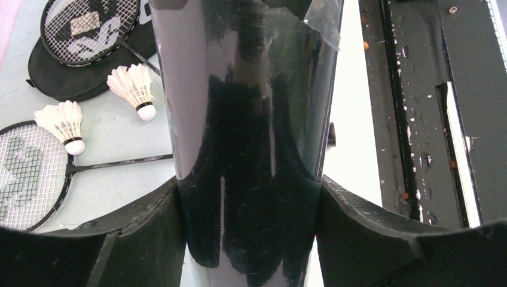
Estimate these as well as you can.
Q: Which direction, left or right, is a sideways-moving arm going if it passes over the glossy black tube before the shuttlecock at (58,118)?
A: left
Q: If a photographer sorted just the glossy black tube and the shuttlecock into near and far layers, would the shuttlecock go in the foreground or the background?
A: the background
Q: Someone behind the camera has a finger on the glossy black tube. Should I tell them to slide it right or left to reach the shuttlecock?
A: left
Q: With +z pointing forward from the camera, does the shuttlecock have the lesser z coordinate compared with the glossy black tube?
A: no
